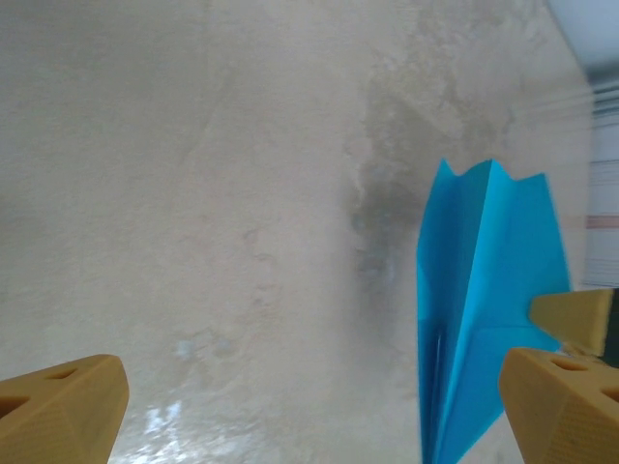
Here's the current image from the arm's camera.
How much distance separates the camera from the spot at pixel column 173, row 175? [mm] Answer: 168 mm
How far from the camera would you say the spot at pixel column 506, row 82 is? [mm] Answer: 420 mm
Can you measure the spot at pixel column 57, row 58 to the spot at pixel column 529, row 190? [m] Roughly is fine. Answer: 0.26 m
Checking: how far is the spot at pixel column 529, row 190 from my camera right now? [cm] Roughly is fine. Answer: 24 cm
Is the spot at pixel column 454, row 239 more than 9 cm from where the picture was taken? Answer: Yes
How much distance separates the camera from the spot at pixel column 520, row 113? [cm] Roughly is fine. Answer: 45 cm
